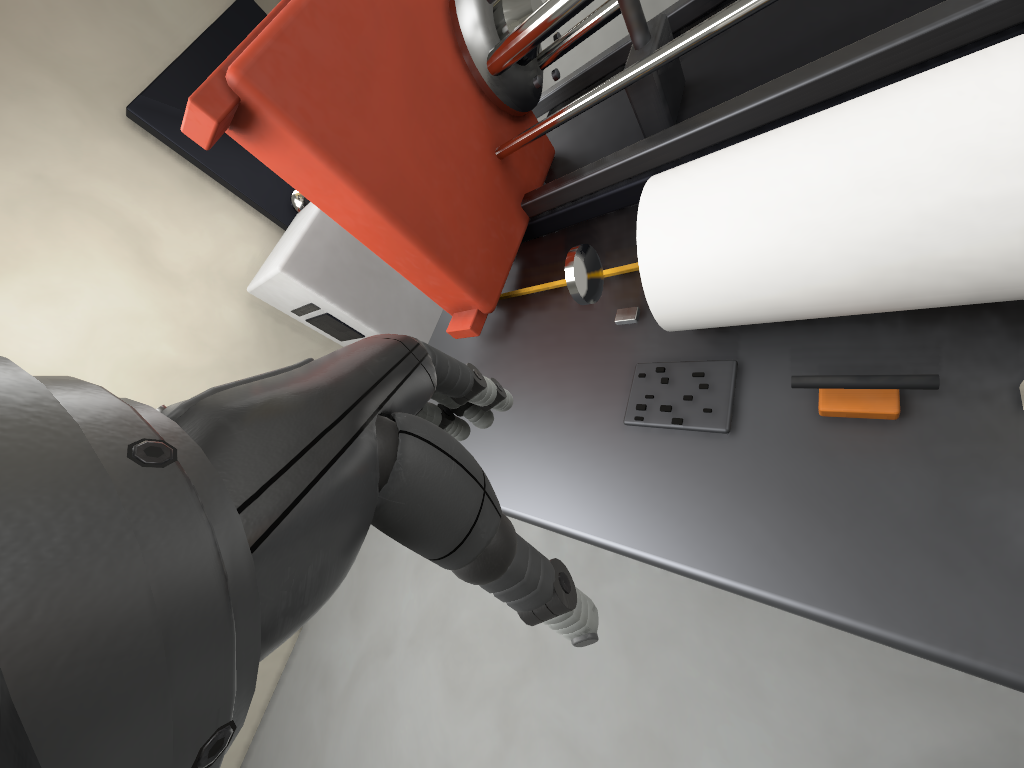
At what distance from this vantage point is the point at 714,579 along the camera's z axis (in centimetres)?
45.3

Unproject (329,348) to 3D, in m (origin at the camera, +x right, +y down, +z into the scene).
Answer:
(-1.150, -0.224, 2.280)

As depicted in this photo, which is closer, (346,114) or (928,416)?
(928,416)

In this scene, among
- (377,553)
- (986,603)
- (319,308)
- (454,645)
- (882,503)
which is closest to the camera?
(986,603)

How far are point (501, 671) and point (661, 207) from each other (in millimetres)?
1574

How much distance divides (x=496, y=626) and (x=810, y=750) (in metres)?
0.964

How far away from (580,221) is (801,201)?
2.128 ft

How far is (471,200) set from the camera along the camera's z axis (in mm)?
866

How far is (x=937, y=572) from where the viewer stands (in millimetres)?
350

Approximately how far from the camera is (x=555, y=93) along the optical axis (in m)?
1.240

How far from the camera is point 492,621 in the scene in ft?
4.757

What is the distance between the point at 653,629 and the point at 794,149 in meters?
1.251

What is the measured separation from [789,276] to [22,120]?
262.3 cm

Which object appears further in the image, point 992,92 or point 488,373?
point 488,373

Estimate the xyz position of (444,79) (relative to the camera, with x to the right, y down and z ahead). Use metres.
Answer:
(-0.150, -0.678, 0.806)

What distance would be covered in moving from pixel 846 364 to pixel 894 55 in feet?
1.560

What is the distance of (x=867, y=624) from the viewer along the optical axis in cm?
36.2

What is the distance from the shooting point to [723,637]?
3.313 ft

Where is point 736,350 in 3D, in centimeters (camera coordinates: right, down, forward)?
(35.1, -5.2, 56.5)

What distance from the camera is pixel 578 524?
1.943 feet

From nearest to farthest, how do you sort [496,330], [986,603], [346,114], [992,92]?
[992,92] < [986,603] < [346,114] < [496,330]

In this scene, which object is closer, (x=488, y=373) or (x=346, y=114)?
(x=346, y=114)

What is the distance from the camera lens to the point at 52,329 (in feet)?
4.853
